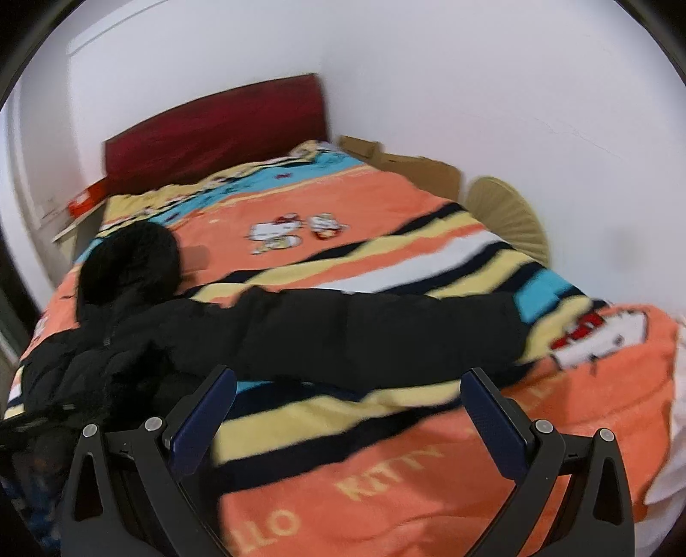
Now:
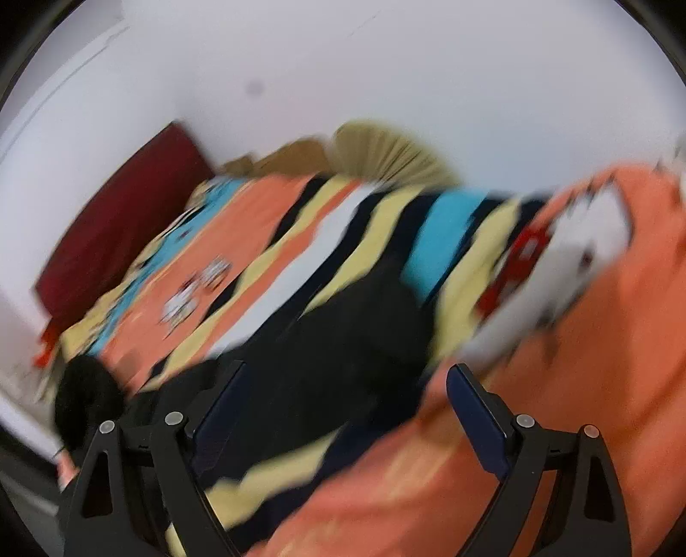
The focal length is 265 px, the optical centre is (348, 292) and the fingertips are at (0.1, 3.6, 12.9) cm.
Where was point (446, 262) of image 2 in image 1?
[540, 311]
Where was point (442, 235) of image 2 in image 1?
[539, 294]
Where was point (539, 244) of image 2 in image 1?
[595, 324]
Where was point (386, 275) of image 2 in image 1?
[507, 302]
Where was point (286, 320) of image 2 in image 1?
[417, 295]
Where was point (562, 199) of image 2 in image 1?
[615, 309]
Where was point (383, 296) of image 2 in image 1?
[505, 314]
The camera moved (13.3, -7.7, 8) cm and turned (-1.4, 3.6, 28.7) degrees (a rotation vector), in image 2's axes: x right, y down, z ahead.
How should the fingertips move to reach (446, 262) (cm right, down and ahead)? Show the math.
Same point in image 1: (540, 311)
Lens distortion: too large to triangulate
Depth by eye ≈ 23.8 cm
Right of the camera ≈ 9.3 cm
Down from the camera ≈ -2.8 cm
Offset = (right, down, depth) − fingertips = (9.3, -2.8, 23.8) − (0.1, 3.6, 12.9) = (9.2, -6.4, 10.9) cm
Between the fingers? no
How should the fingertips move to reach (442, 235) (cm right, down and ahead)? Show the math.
Same point in image 1: (539, 294)
Lens distortion: too large to triangulate
Depth by eye ≈ 25.4 cm
Right of the camera ≈ 9.6 cm
Down from the camera ≈ -5.8 cm
Offset = (right, down, depth) − fingertips = (9.6, -5.8, 25.4) − (0.1, 3.6, 12.9) = (9.5, -9.4, 12.5) cm
Between the fingers? no
